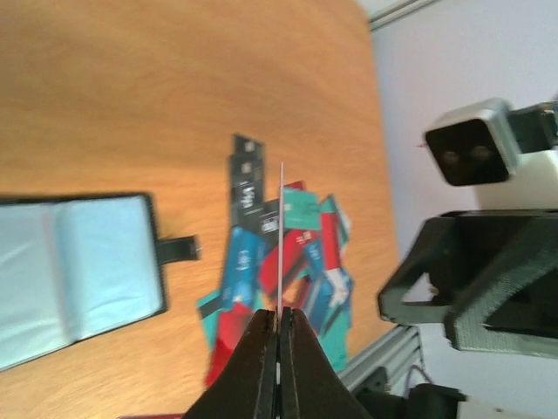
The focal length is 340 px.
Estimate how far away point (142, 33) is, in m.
0.315
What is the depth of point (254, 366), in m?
0.063
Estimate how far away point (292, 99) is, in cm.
49.9
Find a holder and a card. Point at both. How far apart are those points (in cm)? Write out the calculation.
Holder: pixel (79, 271), depth ≈ 23.8 cm
Card: pixel (298, 242), depth ≈ 45.8 cm
Offset in the image plane ≈ 16.8 cm
Depth offset = 45.8 − 23.8 = 22.0 cm
Total distance = √(offset in the image plane² + depth offset²) = √(16.8² + 22.0²) = 27.7 cm
